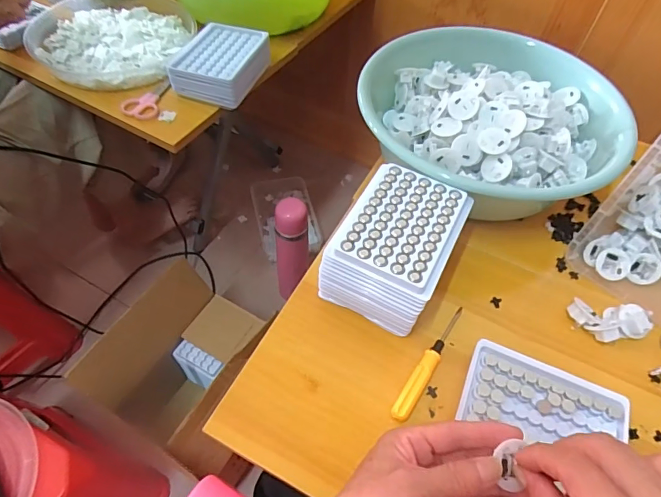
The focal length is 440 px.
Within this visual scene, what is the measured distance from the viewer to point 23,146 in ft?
1.946

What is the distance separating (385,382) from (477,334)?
4.11 inches

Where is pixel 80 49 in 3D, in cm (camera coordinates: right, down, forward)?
(-34.0, -27.1, 59.5)

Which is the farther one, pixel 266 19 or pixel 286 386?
pixel 266 19

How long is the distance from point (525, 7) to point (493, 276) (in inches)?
20.28

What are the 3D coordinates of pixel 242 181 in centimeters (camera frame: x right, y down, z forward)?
(-23.7, -18.0, 118.3)

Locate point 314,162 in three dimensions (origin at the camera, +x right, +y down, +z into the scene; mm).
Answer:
(-41, -219, 1124)

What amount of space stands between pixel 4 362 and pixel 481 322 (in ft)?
2.498

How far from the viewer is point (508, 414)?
363 mm

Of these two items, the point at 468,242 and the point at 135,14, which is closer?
the point at 468,242

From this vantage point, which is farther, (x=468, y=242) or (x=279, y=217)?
(x=279, y=217)

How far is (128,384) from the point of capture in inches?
27.17

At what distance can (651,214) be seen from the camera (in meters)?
0.449

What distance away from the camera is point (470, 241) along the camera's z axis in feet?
1.593

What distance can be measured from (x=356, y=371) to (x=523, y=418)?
5.67 inches

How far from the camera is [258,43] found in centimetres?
58.9

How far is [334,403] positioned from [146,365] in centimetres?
45.4

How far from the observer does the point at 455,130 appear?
465 millimetres

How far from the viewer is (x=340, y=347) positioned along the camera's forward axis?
1.360ft

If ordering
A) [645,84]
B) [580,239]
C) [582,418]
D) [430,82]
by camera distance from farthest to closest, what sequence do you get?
[645,84] → [430,82] → [580,239] → [582,418]

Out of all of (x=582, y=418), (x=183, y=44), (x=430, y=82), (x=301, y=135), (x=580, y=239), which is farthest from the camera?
(x=301, y=135)

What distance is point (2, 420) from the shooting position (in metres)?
0.552

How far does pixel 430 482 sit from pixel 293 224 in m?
0.552
